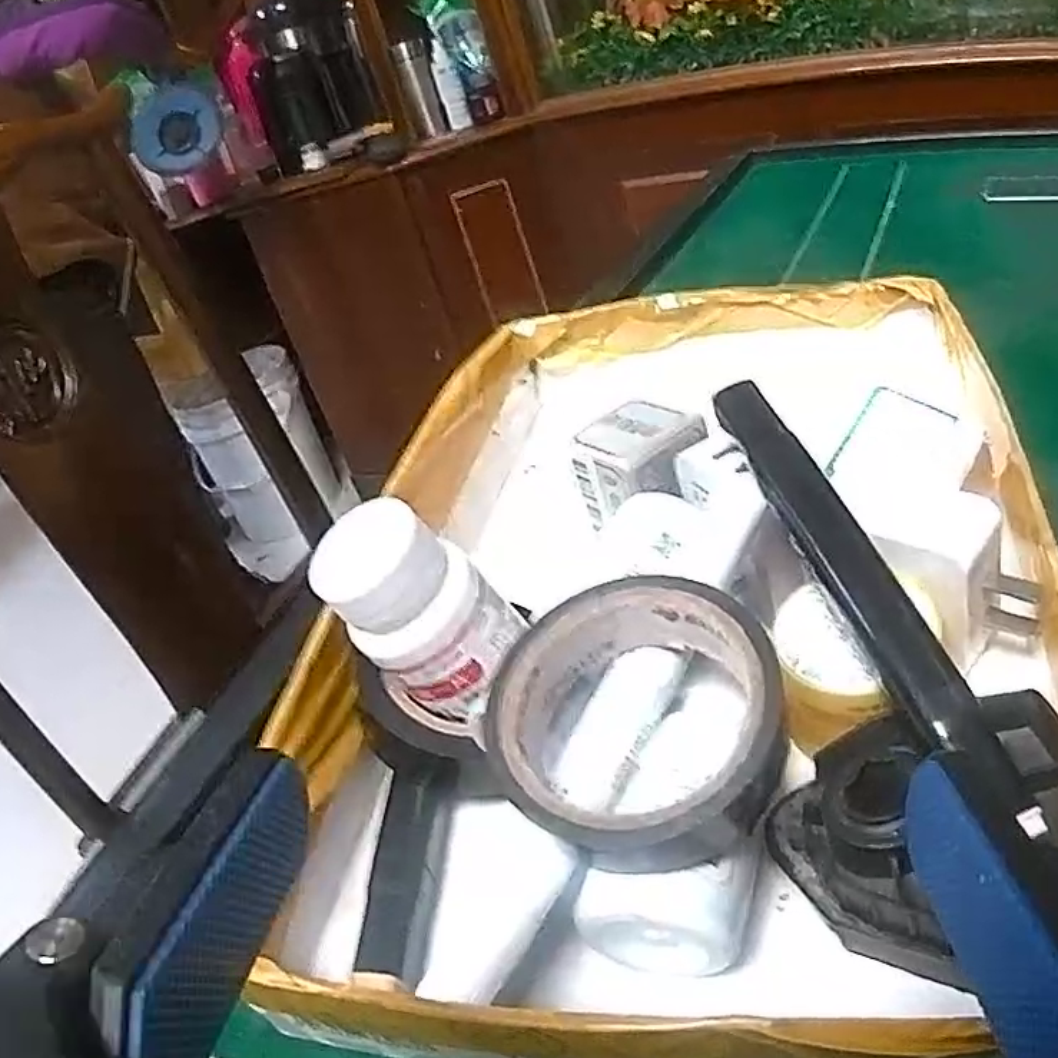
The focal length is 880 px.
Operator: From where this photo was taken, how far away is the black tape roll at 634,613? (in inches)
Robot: 7.0 in
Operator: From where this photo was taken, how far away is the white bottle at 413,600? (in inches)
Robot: 7.5 in
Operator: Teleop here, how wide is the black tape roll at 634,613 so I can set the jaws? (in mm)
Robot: 55 mm
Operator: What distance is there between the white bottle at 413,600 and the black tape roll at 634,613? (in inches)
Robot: 2.0 in
